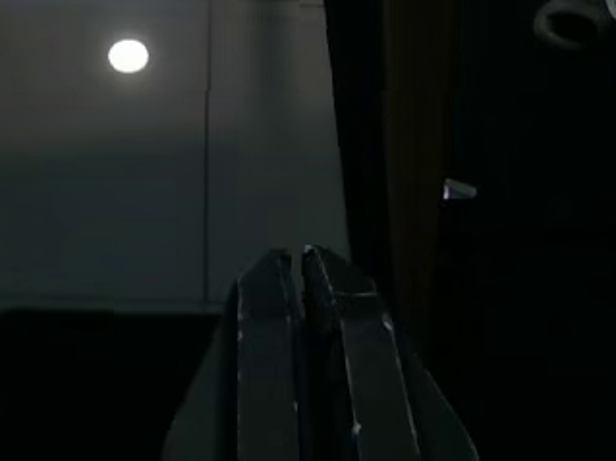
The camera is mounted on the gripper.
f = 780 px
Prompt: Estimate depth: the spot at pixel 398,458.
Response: The spot at pixel 398,458 sits about 7.3 centimeters away.

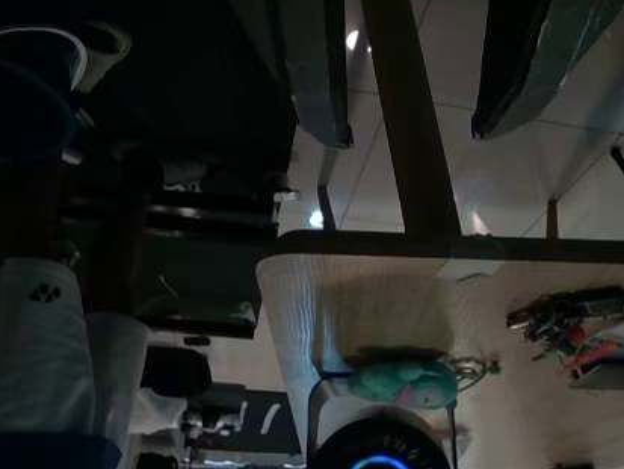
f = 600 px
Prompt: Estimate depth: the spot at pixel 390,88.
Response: The spot at pixel 390,88 sits about 53.9 centimeters away.

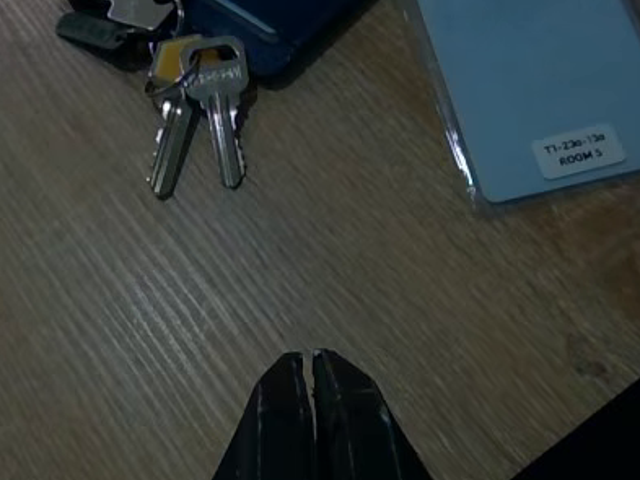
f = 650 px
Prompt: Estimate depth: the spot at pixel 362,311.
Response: The spot at pixel 362,311 sits about 17.0 centimeters away.

